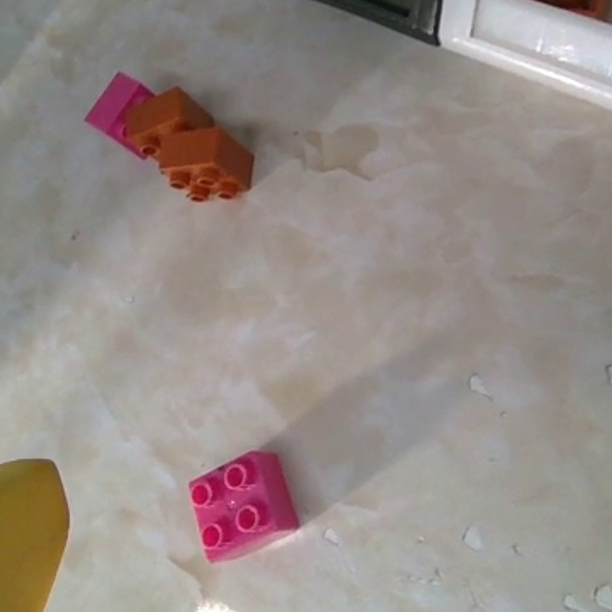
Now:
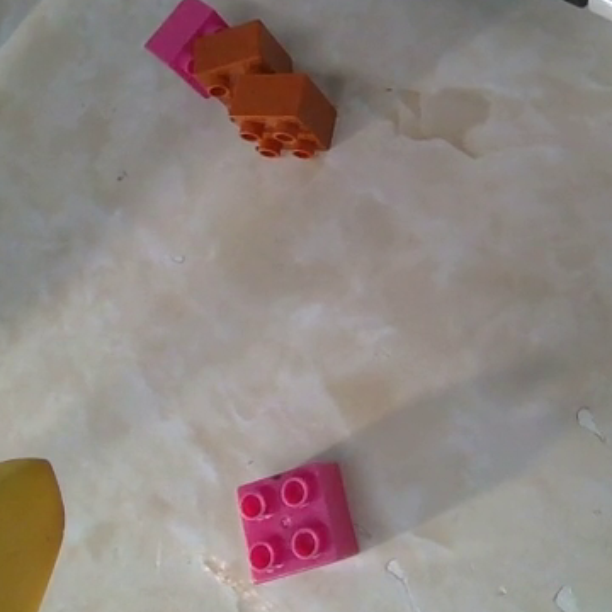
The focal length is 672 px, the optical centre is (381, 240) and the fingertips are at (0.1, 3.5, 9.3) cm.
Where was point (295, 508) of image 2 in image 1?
[237, 491]
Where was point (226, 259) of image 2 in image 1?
[170, 293]
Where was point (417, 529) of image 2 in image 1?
[346, 499]
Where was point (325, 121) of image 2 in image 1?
[244, 165]
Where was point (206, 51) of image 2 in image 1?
[137, 118]
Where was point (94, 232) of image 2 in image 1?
[53, 286]
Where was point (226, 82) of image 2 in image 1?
[156, 142]
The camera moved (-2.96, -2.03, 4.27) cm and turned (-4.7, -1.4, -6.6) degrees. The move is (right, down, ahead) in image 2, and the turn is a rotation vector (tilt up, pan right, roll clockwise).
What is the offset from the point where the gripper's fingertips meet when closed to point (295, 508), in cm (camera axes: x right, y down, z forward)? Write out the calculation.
In image 1: (237, 491)
Lens distortion: small
Without the rotation = (237, 491) rotated by (4.7, 1.4, 6.6) degrees = (234, 412)
Parallax in y = 412 - 508 = -96 px
Pixels from centre = 412 - 240 = 172 px
Depth = (focal length * move down - pixels from centre * move ahead) / parallax = (672 * (-2.03) - 172 * 4.27) / (-96) = (-1364.16 - 734.44) / (-96) = -2098.6 / (-96) = 21.9 cm
Right of the camera = (x - centre x) * depth / focal length = (295 - 381) * 21.9 / 672 = -2.8 cm
Down from the camera = (y - centre y) * depth / focal length = (508 - 240) * 21.9 / 672 = 8.7 cm
From the fingertips = (right, down, depth) - fingertips = (-2.8, 8.7, 21.9) - (0.1, 3.5, 9.3) = (-2.9, 5.2, 12.6) cm
Would the fingertips close on that exact spot? no
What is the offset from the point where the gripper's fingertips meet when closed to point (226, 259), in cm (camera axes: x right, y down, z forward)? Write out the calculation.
In image 1: (170, 293)
Lens distortion: small
Without the rotation = (170, 293) rotated by (4.7, 1.4, 6.6) degrees = (187, 214)
Parallax in y = 214 - 259 = -45 px
Pixels from centre = 214 - 240 = -26 px
Depth = (focal length * move down - pixels from centre * move ahead) / parallax = (672 * (-2.03) - (-26) * 4.27) / (-45) = (-1364.16 - (-111.02)) / (-45) = -1253.14 / (-45) = 27.8 cm
Right of the camera = (x - centre x) * depth / focal length = (226 - 381) * 27.8 / 672 = -6.4 cm
Down from the camera = (y - centre y) * depth / focal length = (259 - 240) * 27.8 / 672 = 0.8 cm
From the fingertips = (right, down, depth) - fingertips = (-6.4, 0.8, 27.8) - (0.1, 3.5, 9.3) = (-6.5, -2.7, 18.5) cm
Would the fingertips close on that exact spot? no
